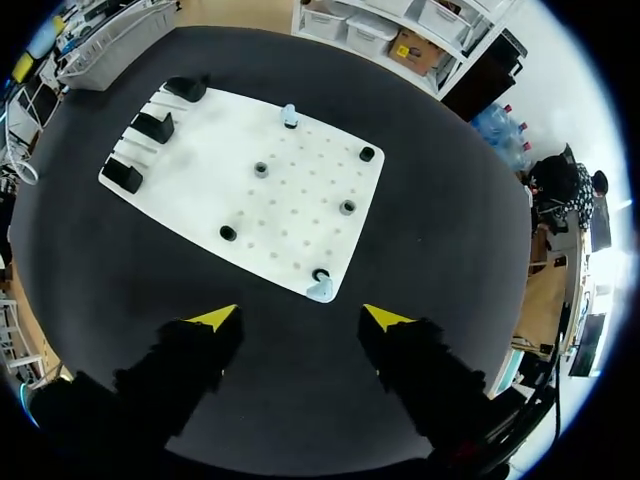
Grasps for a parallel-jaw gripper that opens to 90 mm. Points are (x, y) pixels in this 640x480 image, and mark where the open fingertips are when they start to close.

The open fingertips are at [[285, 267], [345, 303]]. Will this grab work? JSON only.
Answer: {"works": true}

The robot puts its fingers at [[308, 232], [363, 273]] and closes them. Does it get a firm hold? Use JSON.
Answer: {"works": false, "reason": "misses"}

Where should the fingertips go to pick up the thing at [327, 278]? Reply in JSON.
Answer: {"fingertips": [[298, 270], [337, 296]]}

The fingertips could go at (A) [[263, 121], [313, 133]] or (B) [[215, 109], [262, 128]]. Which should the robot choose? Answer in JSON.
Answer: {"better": "A", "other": "misses"}

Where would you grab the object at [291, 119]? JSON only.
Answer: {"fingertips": [[269, 125], [306, 127]]}

